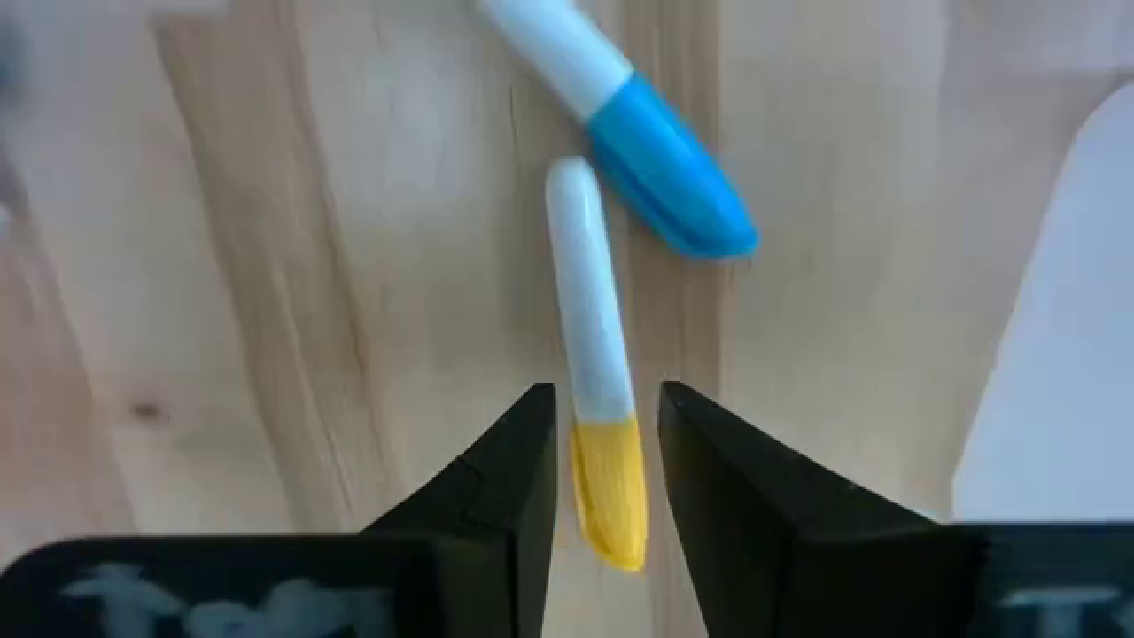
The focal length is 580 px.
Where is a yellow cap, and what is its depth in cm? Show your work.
Pixel: (610, 488)
Edges: (577, 499), (644, 492)
Span in pixels = √((644 - 577)² + (499 - 492)²) = 67 px
True span ≈ 1.4 cm
Distance from the camera = focal length · true span / span in pixels = 580 · 1.4 / 67 = 12.1 cm
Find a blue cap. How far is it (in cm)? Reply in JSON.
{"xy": [621, 114], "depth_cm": 10.1}
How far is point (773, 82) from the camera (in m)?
0.11
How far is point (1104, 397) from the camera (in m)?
0.13
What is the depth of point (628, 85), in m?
0.10
